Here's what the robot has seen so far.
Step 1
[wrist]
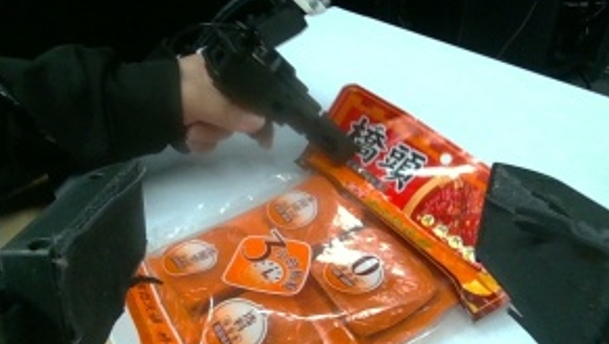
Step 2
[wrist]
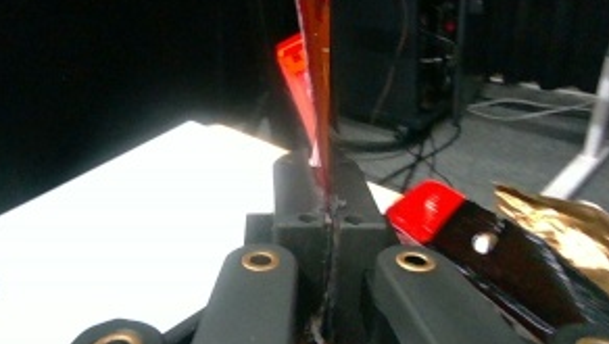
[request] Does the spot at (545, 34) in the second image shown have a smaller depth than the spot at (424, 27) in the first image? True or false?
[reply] False
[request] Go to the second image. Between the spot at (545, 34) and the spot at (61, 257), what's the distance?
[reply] About 210.7 centimeters
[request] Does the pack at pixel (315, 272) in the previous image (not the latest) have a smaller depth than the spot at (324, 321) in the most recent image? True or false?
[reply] False
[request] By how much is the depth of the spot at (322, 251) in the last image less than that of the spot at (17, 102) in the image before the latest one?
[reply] 21.7 centimeters
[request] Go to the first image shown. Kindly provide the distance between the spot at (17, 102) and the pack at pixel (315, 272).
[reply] About 23.4 centimeters
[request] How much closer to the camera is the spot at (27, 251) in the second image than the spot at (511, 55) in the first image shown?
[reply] 105.5 centimeters
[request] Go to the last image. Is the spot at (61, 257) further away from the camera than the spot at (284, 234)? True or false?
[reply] True
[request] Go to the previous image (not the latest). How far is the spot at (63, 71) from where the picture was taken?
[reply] About 30.9 centimeters
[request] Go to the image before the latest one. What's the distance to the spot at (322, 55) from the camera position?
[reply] About 59.8 centimeters
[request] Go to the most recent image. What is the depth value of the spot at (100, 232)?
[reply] About 57.5 centimeters
